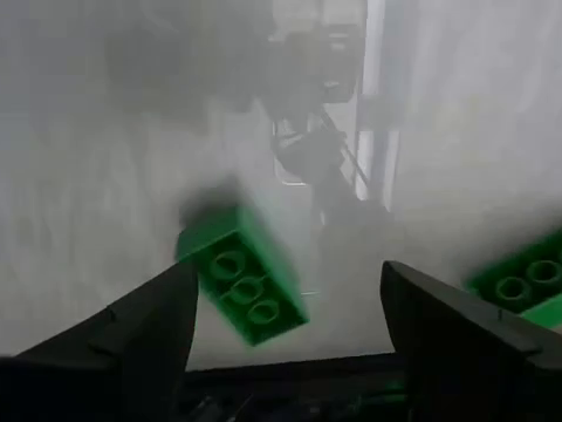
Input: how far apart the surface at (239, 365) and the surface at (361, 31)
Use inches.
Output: about 7.5 in
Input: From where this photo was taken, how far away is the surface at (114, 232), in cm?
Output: about 16.9 cm
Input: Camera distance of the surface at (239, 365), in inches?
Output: about 9.0 in
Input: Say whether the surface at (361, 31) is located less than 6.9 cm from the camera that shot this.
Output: no
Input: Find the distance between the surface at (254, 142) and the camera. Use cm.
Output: about 15.5 cm
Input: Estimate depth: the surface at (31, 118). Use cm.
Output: about 13.8 cm
